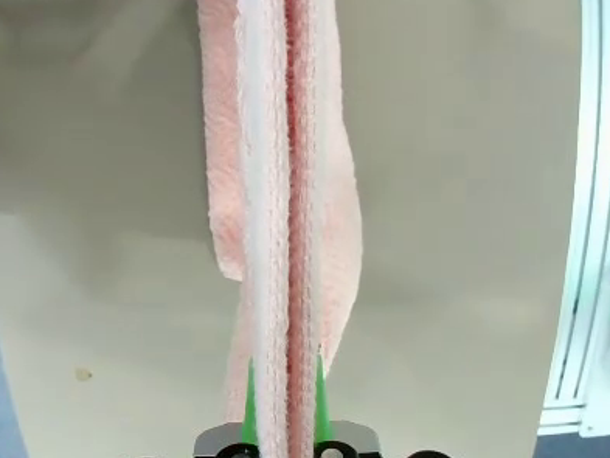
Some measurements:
Does the point at x=129, y=306 appear deeper in the image than the point at x=598, y=182?
Answer:
no
Which one is closer up, the point at x=357, y=55 or the point at x=421, y=415? Answer in a sentence.
Answer:
Between the point at x=357, y=55 and the point at x=421, y=415, the one closer to the camera is the point at x=357, y=55.
Depth of the point at x=542, y=76 from the viewer? Answer in a sentence.
Answer:
The estimated depth of the point at x=542, y=76 from the camera is 471mm.
